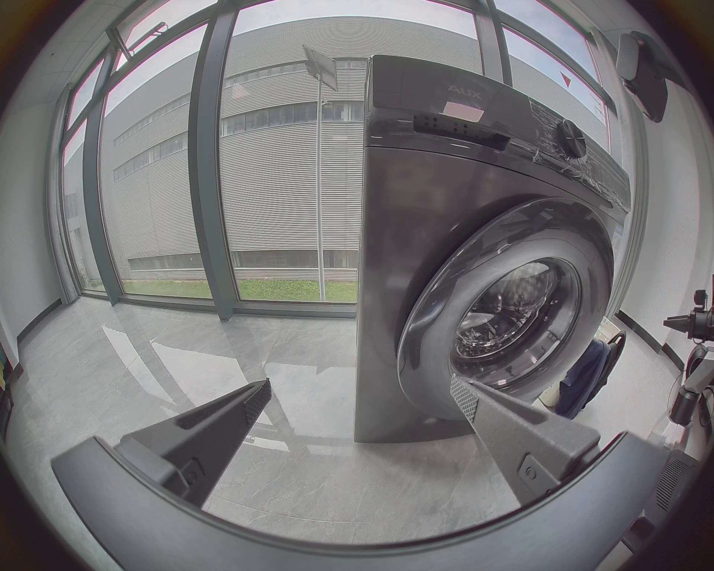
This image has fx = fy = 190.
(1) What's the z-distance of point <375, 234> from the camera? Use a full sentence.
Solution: The camera sees point <375, 234> at a depth of 22 centimetres.
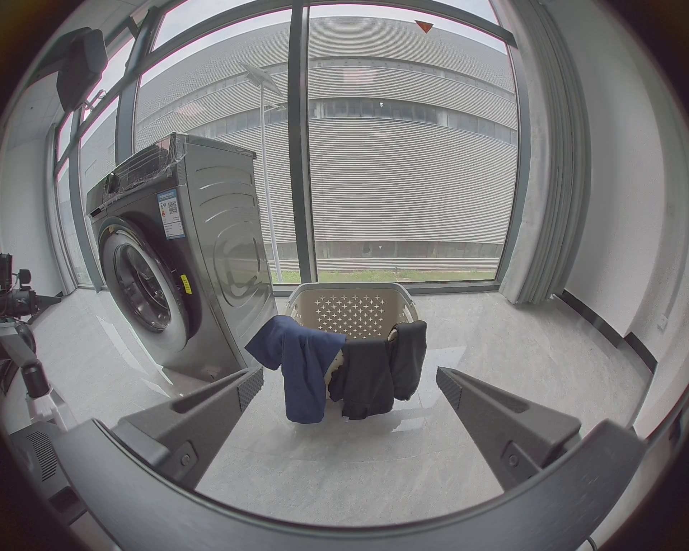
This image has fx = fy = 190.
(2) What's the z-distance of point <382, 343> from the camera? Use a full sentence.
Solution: The camera sees point <382, 343> at a depth of 44 centimetres.
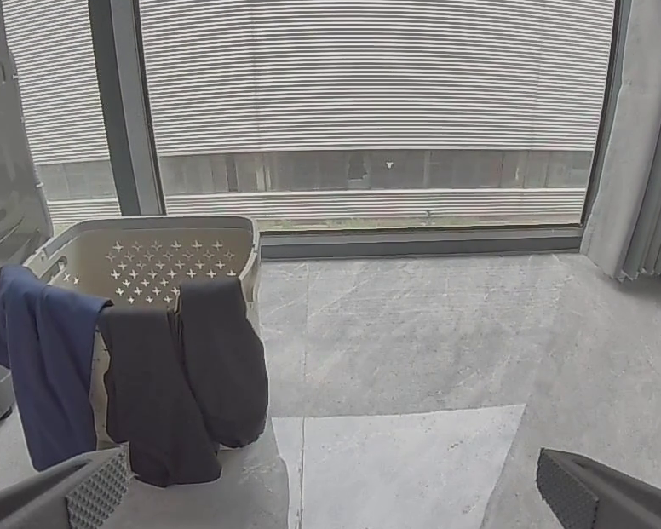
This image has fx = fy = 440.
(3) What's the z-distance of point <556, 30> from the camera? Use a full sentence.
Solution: The camera sees point <556, 30> at a depth of 112 centimetres.
